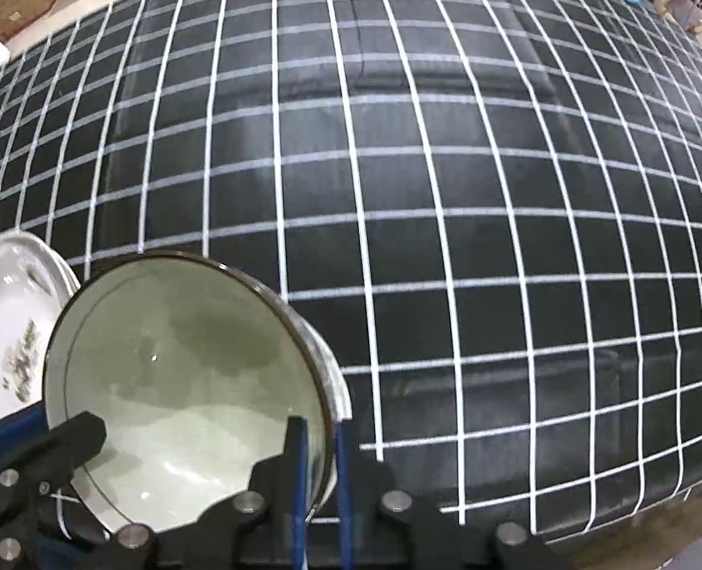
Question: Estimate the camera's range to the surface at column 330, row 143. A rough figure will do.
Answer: 11 inches

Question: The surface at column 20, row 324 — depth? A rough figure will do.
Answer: 9 inches

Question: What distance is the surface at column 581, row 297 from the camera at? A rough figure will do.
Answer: 11 inches

